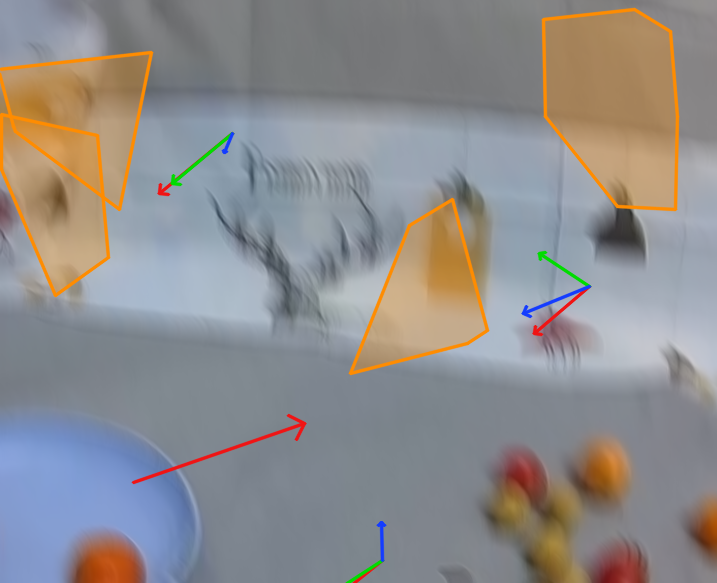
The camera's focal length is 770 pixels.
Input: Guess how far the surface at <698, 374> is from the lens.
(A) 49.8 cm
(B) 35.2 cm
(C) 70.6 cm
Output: C
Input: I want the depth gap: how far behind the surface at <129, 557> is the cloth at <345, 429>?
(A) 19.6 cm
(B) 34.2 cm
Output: A
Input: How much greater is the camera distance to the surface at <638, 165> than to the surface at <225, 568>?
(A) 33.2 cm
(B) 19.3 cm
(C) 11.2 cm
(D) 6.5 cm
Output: A
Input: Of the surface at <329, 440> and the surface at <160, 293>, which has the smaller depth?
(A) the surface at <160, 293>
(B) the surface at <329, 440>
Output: B
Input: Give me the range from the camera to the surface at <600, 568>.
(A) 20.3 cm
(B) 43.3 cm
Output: B
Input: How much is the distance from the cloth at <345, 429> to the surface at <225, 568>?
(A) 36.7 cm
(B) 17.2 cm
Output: B
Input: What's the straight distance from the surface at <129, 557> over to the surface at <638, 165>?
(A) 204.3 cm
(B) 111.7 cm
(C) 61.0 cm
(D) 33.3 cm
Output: C
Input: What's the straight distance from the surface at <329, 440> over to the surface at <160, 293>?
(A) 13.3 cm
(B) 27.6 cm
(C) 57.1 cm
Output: B
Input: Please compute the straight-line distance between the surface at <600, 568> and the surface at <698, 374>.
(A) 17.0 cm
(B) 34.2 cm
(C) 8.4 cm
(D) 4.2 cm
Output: B
